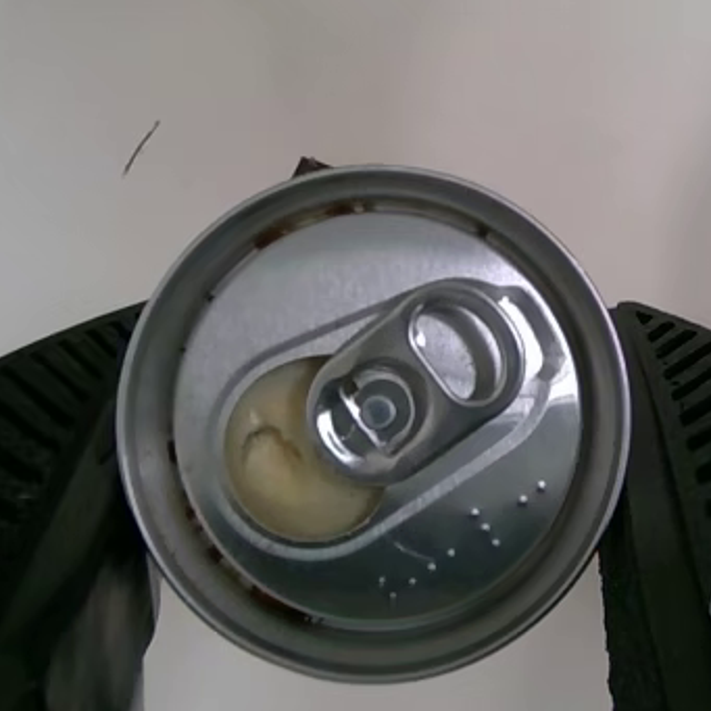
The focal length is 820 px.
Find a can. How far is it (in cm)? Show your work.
Pixel: (374, 411)
Edge pixels: (373, 167), (373, 680)
Span in the image = 680 - 167 = 513 px
True span ≈ 6.0 cm
Distance from the camera = focal length × true span / span in the image = 820 × 6.0 / 513 = 9.6 cm
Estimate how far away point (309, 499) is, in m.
0.095
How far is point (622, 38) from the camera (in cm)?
30.1
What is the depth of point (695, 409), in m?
0.099
